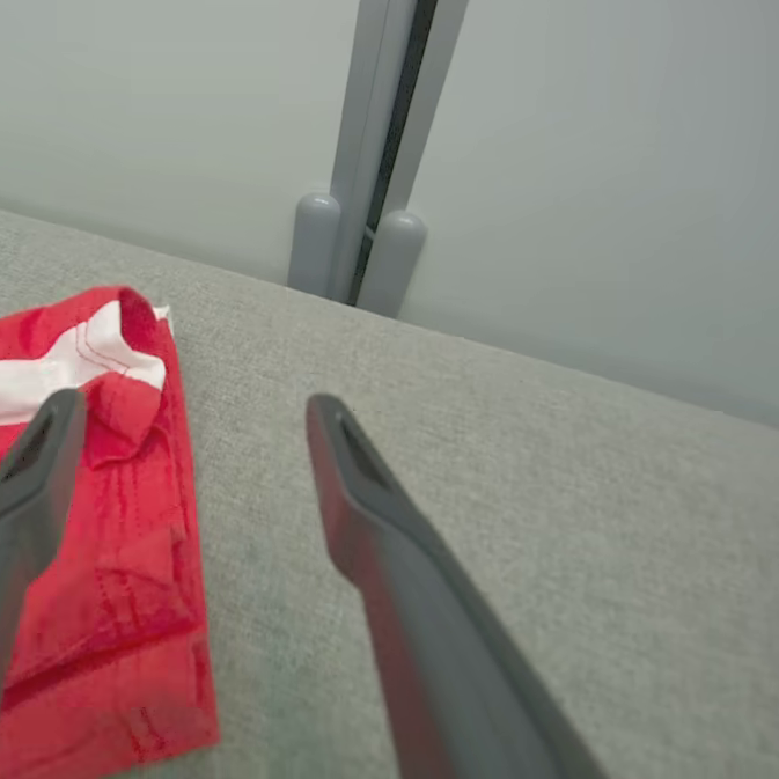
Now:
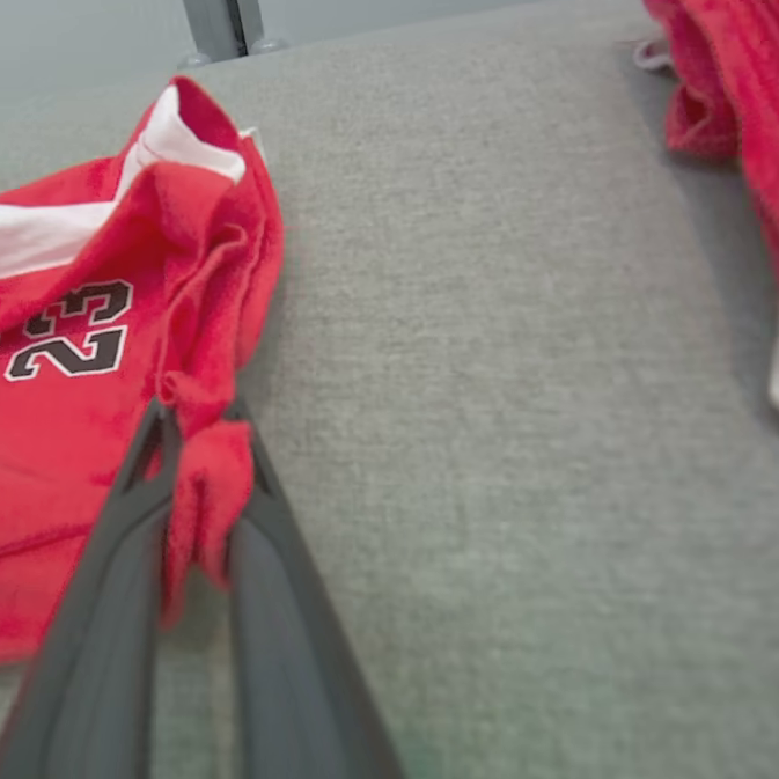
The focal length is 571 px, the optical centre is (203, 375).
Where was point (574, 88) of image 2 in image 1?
out of view
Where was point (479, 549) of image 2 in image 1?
out of view
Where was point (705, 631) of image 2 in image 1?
out of view
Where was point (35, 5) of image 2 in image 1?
[181, 84]
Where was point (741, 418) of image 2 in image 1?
out of view
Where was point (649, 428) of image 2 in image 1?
out of view
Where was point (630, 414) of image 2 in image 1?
out of view
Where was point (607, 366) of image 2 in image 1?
out of view
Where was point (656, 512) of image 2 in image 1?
out of view
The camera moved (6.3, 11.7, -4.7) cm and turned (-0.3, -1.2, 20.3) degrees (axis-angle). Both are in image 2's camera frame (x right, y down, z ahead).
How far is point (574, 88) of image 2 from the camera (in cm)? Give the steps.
Match in image 1: out of view, so can't triangulate
Depth by eye ≈ 17.6 cm
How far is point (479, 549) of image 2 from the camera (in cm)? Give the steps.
Match in image 1: out of view, so can't triangulate
Depth by eye ≈ 10.0 cm
